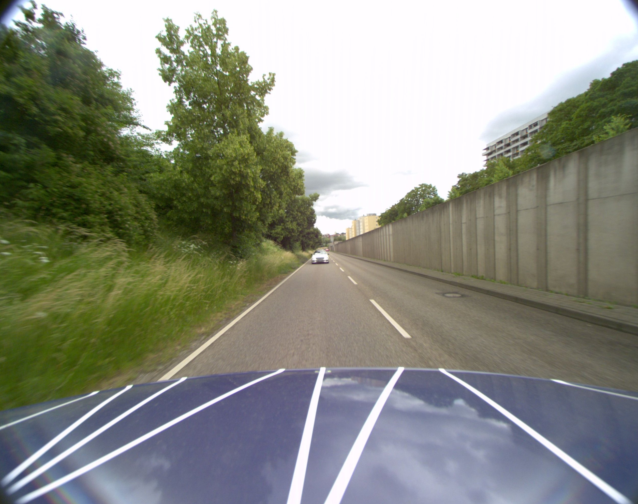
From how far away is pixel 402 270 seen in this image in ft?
45.7

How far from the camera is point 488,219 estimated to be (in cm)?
788

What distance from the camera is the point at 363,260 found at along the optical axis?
27.9 m

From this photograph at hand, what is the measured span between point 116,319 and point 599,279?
9134mm

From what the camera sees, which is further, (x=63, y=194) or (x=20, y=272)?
(x=63, y=194)

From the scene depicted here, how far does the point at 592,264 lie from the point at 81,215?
39.4 ft

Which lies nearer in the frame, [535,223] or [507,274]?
[535,223]

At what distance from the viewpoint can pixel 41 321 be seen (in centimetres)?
285

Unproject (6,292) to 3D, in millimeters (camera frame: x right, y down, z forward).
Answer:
(-4208, 547, 3208)

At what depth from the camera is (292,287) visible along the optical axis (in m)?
10.5

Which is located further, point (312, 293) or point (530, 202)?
point (312, 293)

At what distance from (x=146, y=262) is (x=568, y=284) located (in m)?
10.6

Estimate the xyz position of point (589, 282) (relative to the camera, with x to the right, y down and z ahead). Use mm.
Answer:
(5913, 666, 4927)

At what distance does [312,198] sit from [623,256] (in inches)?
1106

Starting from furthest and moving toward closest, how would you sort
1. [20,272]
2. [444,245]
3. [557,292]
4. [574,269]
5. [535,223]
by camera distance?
[444,245], [535,223], [557,292], [574,269], [20,272]

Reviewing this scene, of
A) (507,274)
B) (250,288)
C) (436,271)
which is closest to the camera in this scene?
(507,274)

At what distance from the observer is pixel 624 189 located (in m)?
4.27

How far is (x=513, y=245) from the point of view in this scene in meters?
6.92

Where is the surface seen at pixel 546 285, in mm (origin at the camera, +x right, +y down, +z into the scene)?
(5969, 880, 5956)

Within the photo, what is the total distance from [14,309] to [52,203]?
353 cm

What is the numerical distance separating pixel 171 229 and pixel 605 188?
44.1 feet

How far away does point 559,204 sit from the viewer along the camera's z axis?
5.48m

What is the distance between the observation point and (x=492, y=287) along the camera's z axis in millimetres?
7651
